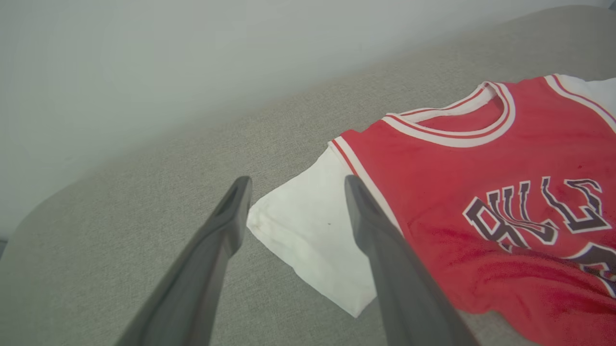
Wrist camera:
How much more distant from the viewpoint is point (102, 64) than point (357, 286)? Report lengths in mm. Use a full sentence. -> Compared with point (357, 286), point (102, 64) is farther from the lens by 148mm.
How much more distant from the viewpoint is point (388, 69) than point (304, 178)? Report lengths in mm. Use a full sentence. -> Compared with point (304, 178), point (388, 69) is farther from the lens by 102mm.
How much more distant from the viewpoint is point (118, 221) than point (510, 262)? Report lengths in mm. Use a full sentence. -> Compared with point (510, 262), point (118, 221) is farther from the lens by 88mm.
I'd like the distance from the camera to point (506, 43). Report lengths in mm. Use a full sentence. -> Point (506, 43) appears at a camera distance of 354mm.
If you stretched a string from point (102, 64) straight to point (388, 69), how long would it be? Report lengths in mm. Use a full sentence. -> In the real scene, point (102, 64) and point (388, 69) are separated by 436mm, point to point.
